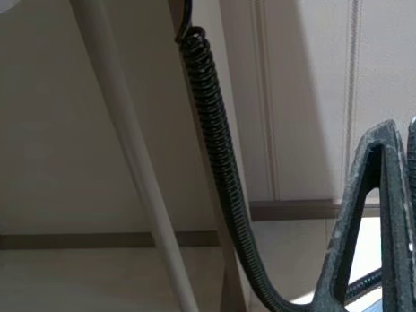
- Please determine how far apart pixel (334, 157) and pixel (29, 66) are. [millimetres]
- 459 mm
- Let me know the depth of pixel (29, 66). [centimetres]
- 82.5 cm
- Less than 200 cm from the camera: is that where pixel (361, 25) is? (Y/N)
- Y
